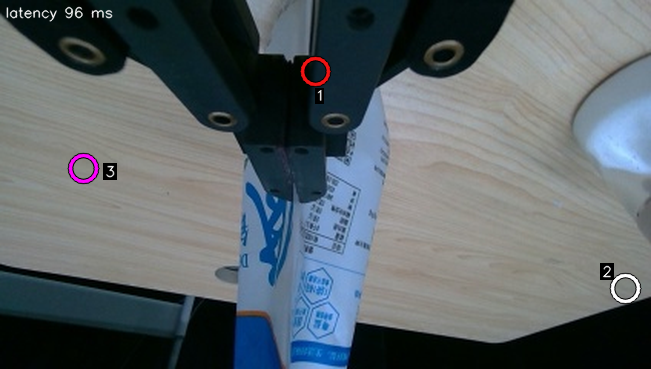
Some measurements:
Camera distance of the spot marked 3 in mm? 246
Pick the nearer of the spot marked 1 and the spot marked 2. spot marked 1
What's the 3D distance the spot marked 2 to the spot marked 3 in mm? 637
